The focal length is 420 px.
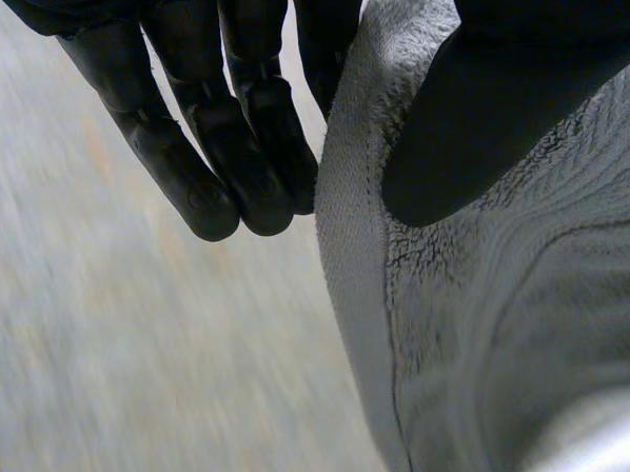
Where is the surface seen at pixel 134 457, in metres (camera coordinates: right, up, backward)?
(-0.214, -0.262, -0.480)

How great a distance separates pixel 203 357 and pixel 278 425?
0.126 metres

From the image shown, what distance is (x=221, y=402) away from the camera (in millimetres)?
509

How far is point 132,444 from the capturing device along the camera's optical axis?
48.3 cm

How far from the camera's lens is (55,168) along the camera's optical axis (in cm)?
54.1

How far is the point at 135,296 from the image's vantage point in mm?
521

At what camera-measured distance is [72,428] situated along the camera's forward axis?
476mm

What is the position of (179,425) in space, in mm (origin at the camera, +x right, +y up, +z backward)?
(-165, -231, -497)

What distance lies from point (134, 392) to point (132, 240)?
7.46 inches

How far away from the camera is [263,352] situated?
528 mm

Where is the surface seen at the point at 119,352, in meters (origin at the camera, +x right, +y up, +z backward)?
(-0.241, -0.144, -0.503)

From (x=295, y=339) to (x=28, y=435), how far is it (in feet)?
1.068

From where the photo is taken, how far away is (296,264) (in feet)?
1.828

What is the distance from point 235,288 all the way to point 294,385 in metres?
0.145

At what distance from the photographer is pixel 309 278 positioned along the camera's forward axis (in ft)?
1.819

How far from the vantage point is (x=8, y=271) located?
0.502 meters

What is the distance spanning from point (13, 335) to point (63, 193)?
185 mm

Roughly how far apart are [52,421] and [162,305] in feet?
0.586
